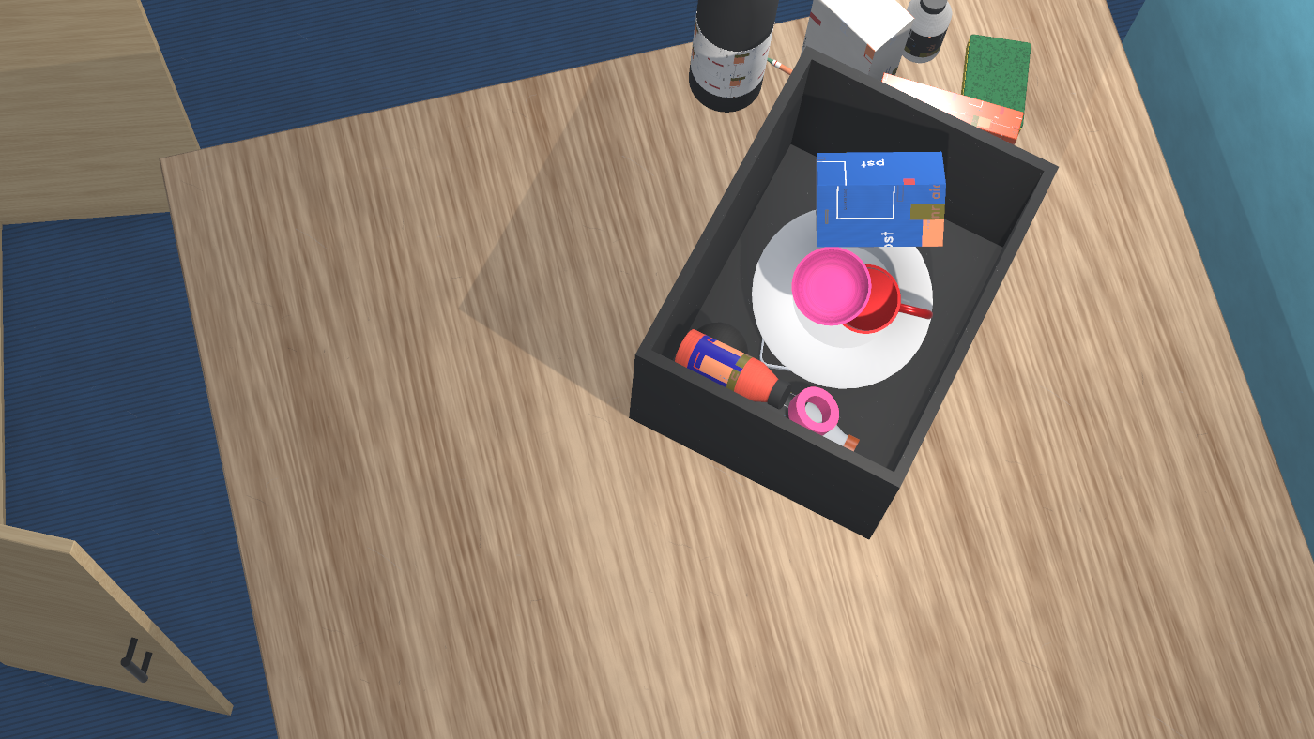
1. With the gripper opened to 0.1 m, will the sponge located at (997, 71) fit between the fingers? True or false?
True
